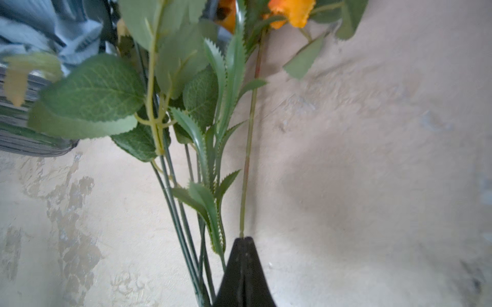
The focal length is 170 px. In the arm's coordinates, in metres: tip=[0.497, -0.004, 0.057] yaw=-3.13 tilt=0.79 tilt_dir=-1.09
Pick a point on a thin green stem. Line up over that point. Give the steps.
Thin green stem: pixel (252, 109)
Going straight down, the gripper lands at: (265, 235)
Gap right in the image ~ -0.008 m
Gap up in the image ~ 0.093 m
Image right, in the arm's axes = (cos(yaw), sin(yaw)) = (cos(-3.13), sin(-3.13)) = (-1.000, -0.012)
Image up, in the arm's axes = (-sin(yaw), cos(yaw)) = (0.012, -1.000)
Move = gap right * image right + gap up * image up = -0.008 * (-1.000, -0.012) + 0.093 * (0.012, -1.000) = (0.009, -0.093) m
Target = tip + move = (0.497, -0.004) + (0.009, -0.093) = (0.506, -0.097) m
Distance to move = sqrt(0.009**2 + (-0.093)**2) = 0.093 m
Lined up to begin with (within 0.02 m)? 0.093 >= 0.02, so no
